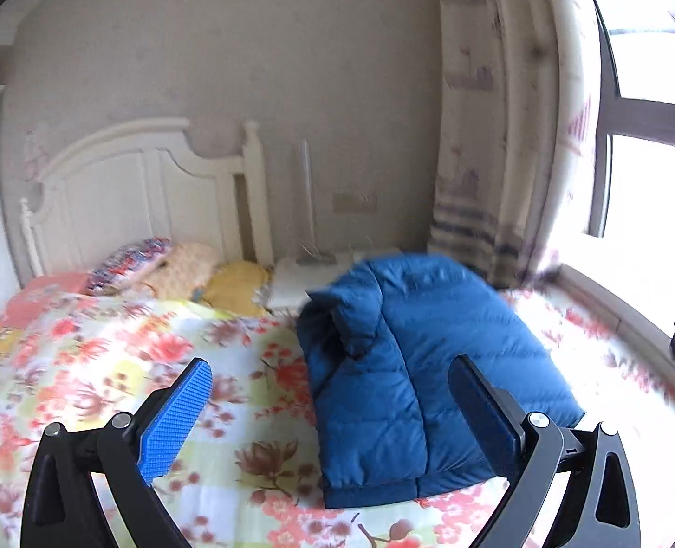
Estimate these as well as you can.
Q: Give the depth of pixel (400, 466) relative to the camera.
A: 16.2 cm
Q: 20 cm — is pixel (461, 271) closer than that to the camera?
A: no
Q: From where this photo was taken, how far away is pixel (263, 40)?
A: 83.8 cm
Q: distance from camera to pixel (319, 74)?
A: 93.0 cm
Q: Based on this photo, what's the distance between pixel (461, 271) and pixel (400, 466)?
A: 28.9 cm
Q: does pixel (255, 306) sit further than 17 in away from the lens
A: yes
